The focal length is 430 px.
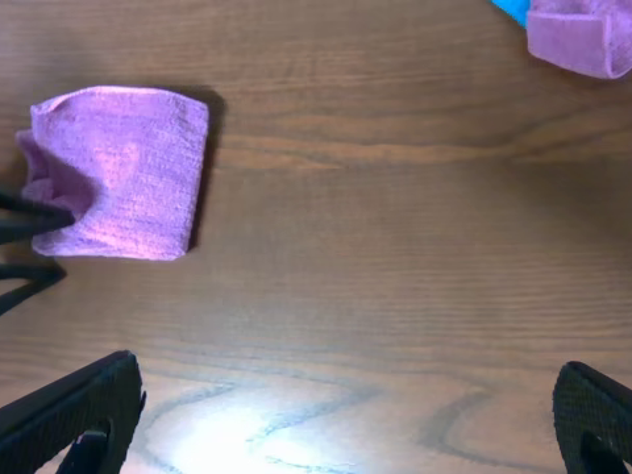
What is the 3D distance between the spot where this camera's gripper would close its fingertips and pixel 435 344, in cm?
25.0

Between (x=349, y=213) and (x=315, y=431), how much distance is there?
0.568 feet

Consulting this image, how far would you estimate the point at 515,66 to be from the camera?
354mm

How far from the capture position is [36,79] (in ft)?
1.447

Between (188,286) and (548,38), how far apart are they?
362 mm

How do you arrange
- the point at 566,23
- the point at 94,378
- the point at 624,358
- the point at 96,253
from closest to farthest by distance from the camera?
the point at 94,378 < the point at 624,358 < the point at 566,23 < the point at 96,253

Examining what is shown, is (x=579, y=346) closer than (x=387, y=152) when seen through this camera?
Yes

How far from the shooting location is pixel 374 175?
359mm

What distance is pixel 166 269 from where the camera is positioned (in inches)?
14.85

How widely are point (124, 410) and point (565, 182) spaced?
13.64 inches

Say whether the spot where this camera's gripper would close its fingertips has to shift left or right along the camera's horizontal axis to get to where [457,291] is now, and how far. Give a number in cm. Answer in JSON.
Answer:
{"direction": "right", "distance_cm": 10.5}

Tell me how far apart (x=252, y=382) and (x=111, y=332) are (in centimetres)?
13.2

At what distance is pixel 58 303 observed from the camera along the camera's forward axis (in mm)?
390

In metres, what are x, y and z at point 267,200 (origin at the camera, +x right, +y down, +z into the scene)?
(-0.040, -0.031, 0.372)

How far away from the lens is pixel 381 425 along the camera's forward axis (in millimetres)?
320

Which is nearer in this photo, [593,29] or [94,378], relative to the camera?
[94,378]

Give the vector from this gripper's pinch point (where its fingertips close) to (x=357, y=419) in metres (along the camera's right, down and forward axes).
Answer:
(0.026, 0.105, 0.230)

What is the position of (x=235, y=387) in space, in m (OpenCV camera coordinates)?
(-0.064, 0.121, 0.347)

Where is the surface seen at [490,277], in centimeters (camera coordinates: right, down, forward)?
(13.7, 3.1, 32.6)

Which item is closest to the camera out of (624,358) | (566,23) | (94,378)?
(94,378)

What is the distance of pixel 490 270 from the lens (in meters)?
0.327

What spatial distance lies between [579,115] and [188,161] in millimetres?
330

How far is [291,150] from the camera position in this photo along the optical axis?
37.7 cm

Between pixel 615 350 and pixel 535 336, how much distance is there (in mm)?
57

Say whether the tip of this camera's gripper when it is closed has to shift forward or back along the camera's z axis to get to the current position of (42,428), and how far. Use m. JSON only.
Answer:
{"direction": "back", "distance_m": 0.024}

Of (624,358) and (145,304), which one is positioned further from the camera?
(145,304)

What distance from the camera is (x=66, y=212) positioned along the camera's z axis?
1.189 feet
